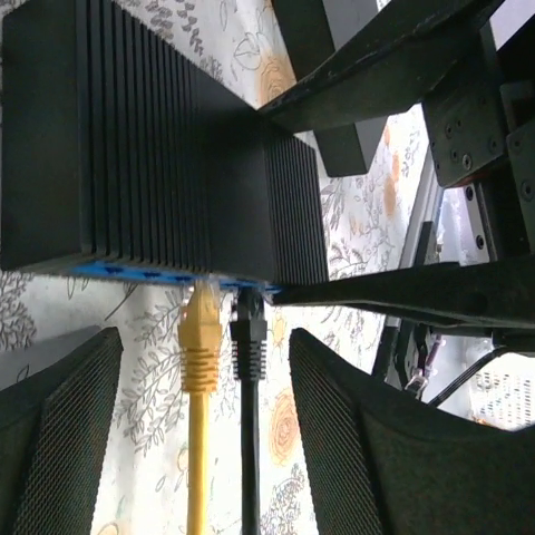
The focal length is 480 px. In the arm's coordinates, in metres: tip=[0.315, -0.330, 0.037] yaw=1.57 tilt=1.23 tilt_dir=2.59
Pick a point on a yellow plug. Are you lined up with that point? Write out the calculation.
Yellow plug: at (201, 328)
Spot straight below the gripper: (204, 332)
Gap right in the picture ≈ -0.001 m
Gap up in the picture ≈ 0.002 m
Picture right, in the arm's axes = (cos(yaw), sin(yaw)) = (cos(1.57), sin(1.57)) = (0.001, 1.000)
Picture up, in the arm's axes = (-sin(yaw), cos(yaw)) = (-1.000, 0.001)
Move = gap right × picture right + gap up × picture up = -0.001 × (0.001, 1.000) + 0.002 × (-1.000, 0.001) = (-0.002, -0.001) m
Target = tip + move = (0.315, -0.330) + (-0.002, -0.001) = (0.313, -0.331) m
Length of the move = √((-0.002)² + (-0.001)²) = 0.002 m
Lined up (within 0.02 m)? 0.002 < 0.02, so yes
